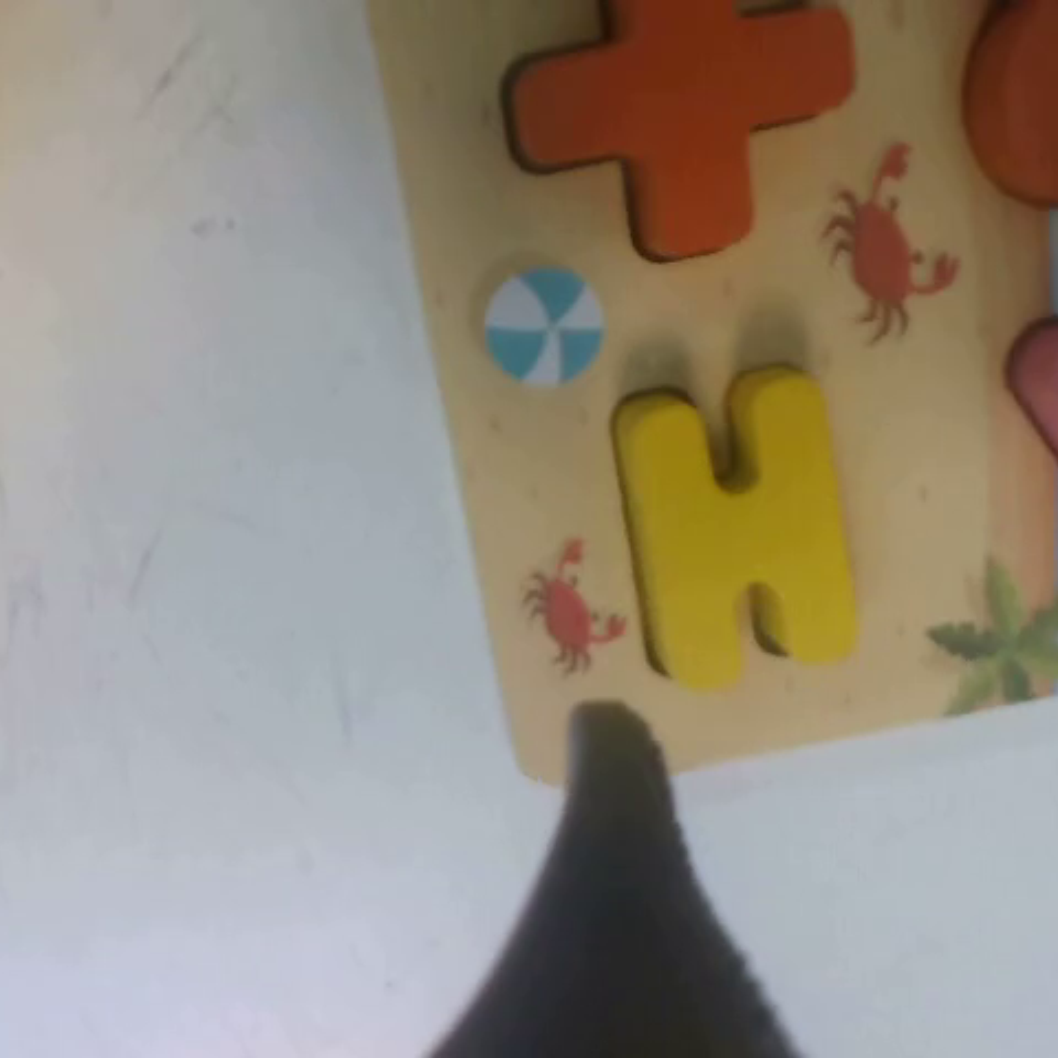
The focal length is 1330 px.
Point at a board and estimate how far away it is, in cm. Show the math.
Position in the image: (948, 483)
Edges: (446, 400), (1048, 286)
Apparent size = √((1048 − 446)² + (400 − 286)²) = 613 px
True size ≈ 6.9 cm
Distance from the camera = focal length × true size / apparent size = 1330 × 6.9 / 613 = 15.0 cm
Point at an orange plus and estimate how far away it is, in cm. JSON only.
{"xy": [668, 98], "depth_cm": 13.8}
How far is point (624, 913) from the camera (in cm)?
7.8
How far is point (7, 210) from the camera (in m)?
0.15
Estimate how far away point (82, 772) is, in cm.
16.4
